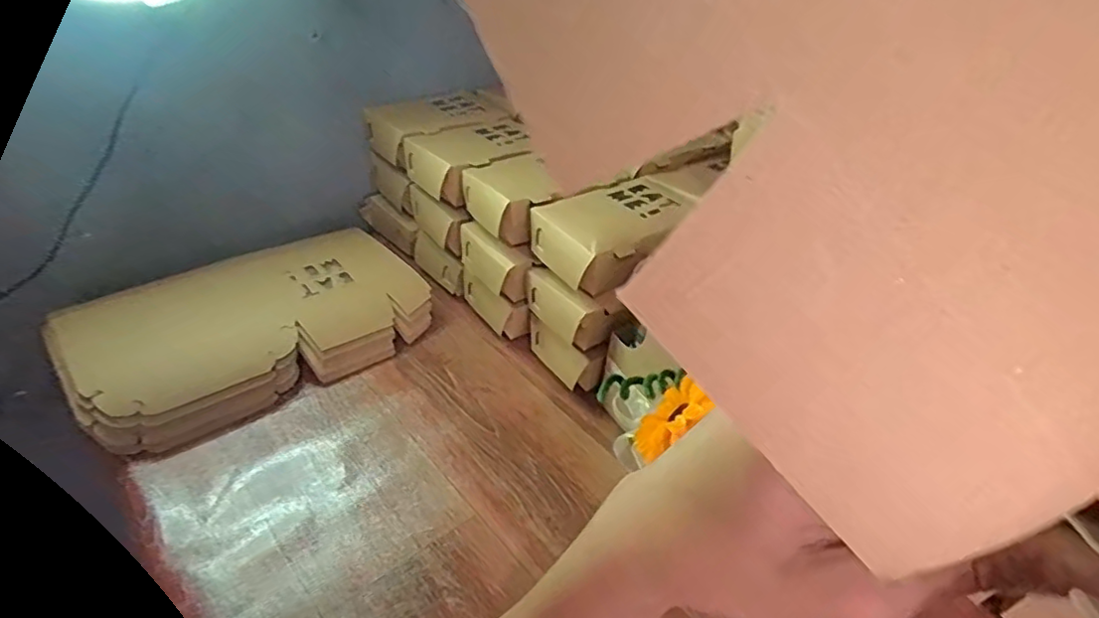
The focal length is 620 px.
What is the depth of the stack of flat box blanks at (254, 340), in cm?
60.0
